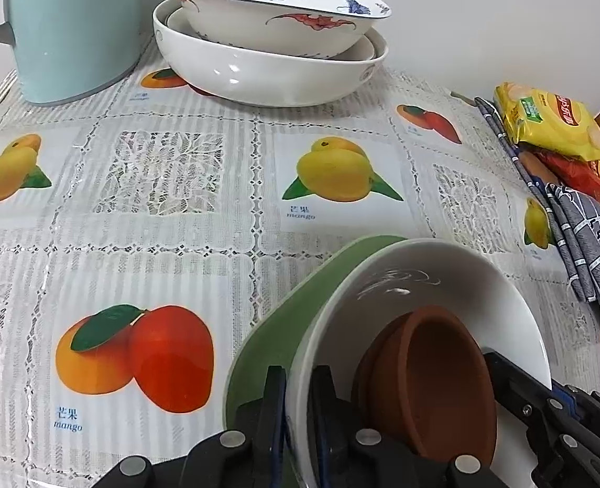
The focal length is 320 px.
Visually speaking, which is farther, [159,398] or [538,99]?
[538,99]

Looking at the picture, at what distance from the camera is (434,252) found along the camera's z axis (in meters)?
0.115

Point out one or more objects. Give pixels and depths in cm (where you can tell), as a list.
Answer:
- pale blue jug (66, 13)
- large white bowl (264, 71): 18.3 cm
- green plate (281, 327)
- brown clay dish (439, 386): 11.5 cm

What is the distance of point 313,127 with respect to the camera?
0.813ft

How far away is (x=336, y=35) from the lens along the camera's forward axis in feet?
0.632

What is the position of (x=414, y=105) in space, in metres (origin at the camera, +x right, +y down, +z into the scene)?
(0.129, -0.162, 0.330)

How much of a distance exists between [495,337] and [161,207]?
0.193 metres

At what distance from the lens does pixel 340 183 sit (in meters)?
0.217

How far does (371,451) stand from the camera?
0.064 metres

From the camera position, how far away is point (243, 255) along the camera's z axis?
17.6 centimetres

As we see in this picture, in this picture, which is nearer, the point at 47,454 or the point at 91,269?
the point at 47,454

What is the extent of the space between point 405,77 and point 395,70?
18 millimetres

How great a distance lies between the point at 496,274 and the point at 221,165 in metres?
0.173

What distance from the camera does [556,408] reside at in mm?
83

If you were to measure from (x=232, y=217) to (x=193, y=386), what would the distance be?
3.84 inches

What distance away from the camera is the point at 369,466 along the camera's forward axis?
6.2 cm

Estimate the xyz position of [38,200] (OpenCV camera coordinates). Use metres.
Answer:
(-0.170, -0.037, 0.159)

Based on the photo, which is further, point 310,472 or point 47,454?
point 47,454
